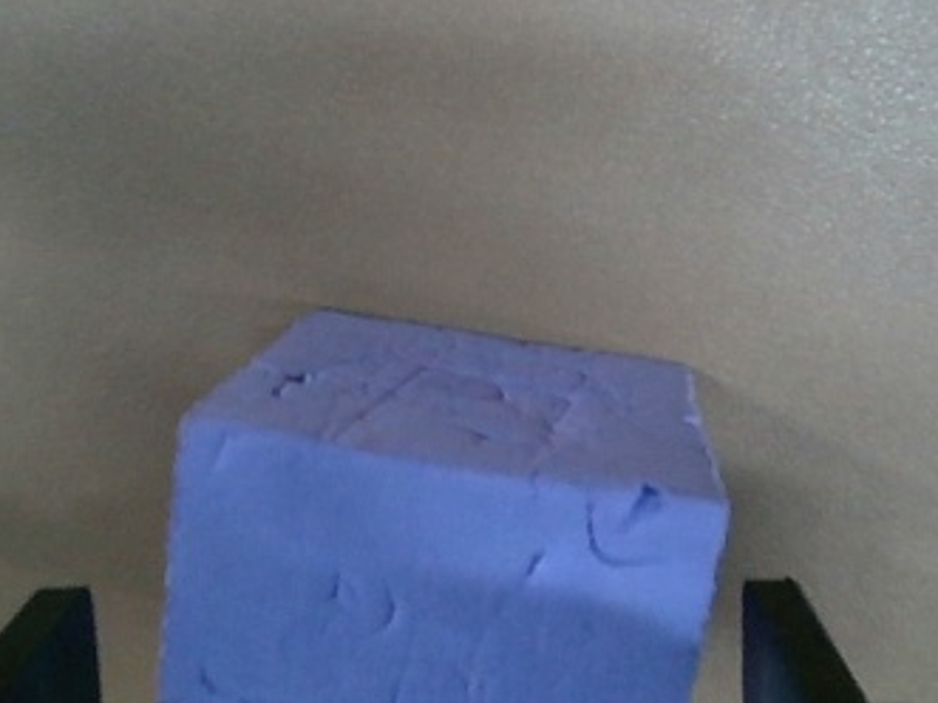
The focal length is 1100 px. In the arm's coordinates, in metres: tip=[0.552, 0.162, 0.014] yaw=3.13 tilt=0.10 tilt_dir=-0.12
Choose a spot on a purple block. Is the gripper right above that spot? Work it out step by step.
Purple block: at (432, 622)
Going straight down, the gripper lands at: (422, 596)
Gap right in the picture ≈ 0.008 m
Gap up in the picture ≈ 0.016 m (as if seen from straight overhead; perspective puts the point's pixel below the landing spot)
Picture right, in the arm's axes = (cos(yaw), sin(yaw)) = (cos(3.13), sin(3.13)) = (-1.000, 0.012)
Picture up, in the arm's axes = (-sin(yaw), cos(yaw)) = (-0.012, -1.000)
Move = gap right × picture right + gap up × picture up = 0.008 × (-1.000, 0.012) + 0.016 × (-0.012, -1.000) = (-0.008, -0.016) m
New position = tip + move = (0.552, 0.162) + (-0.008, -0.016) = (0.544, 0.146) m
Distance to move = √((-0.008)² + (-0.016)²) = 0.018 m
Lined up (within 0.02 m)? 0.018 < 0.02, so yes
